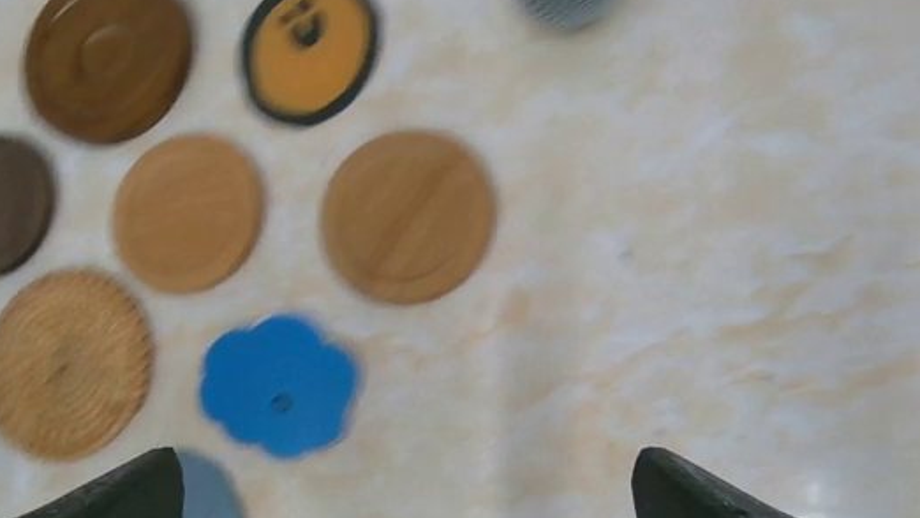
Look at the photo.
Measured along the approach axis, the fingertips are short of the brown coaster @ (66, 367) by 7.3 inches.
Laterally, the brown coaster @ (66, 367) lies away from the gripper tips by 7.6 inches to the left.
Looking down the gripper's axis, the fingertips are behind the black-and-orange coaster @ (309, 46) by 12.5 inches.
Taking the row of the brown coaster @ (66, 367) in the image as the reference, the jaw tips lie below it.
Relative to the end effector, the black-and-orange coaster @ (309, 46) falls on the left.
